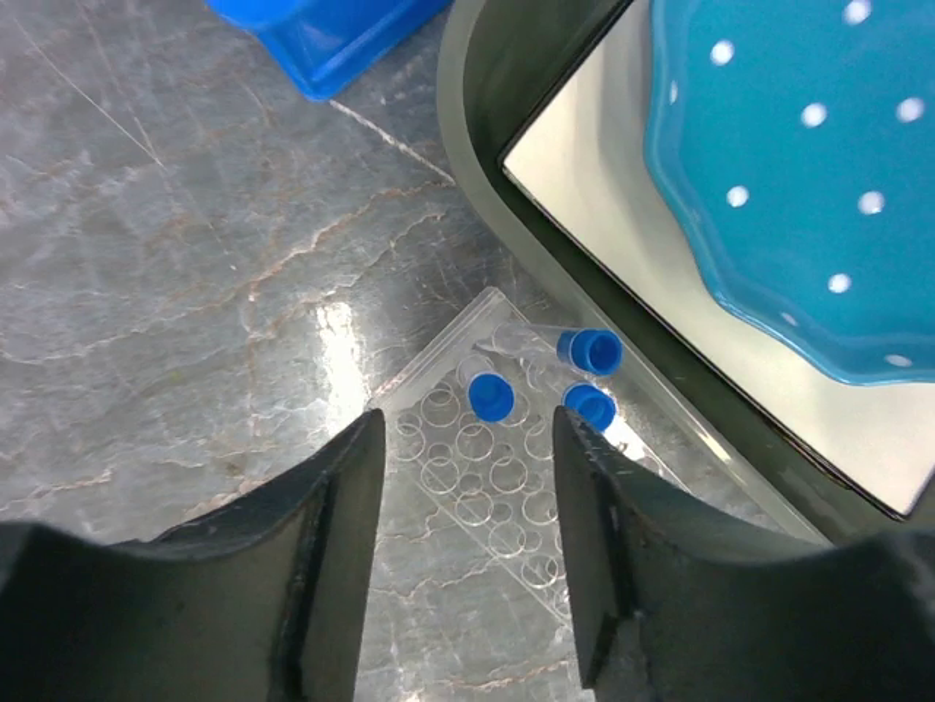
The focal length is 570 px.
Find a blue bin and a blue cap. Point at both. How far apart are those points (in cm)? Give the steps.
Blue bin: pixel (323, 43), depth ≈ 19.0 cm
Blue cap: pixel (595, 401), depth ≈ 16.6 cm
Gap across the image ≈ 14.6 cm
Depth gap = 19.0 − 16.6 = 2.4 cm
Distance = √(gap across the image² + depth gap²) = √(14.6² + 2.4²) = 14.8 cm
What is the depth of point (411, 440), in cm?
25.2
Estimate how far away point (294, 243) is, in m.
0.24
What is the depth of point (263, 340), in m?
0.24
